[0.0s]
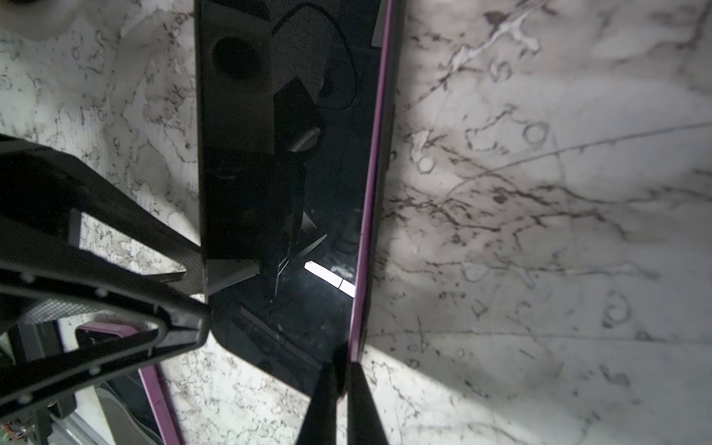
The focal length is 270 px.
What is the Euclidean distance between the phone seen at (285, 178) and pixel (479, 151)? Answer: 6.7 centimetres.
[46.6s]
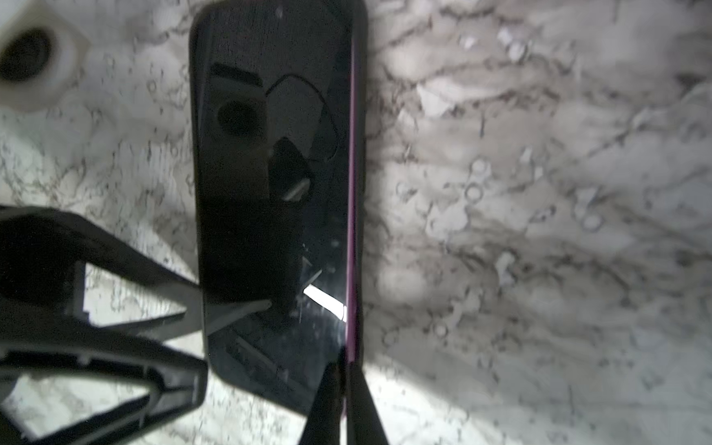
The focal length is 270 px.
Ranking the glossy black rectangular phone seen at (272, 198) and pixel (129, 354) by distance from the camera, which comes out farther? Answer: The glossy black rectangular phone seen at (272, 198).
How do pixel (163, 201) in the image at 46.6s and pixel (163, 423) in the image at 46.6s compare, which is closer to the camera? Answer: Pixel (163, 423) in the image at 46.6s.
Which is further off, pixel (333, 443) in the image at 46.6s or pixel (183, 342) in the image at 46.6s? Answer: Pixel (183, 342) in the image at 46.6s.
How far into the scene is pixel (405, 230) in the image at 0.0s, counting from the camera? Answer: 9.4 centimetres.
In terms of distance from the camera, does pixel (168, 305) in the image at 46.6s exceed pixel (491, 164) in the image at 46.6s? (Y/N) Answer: Y.
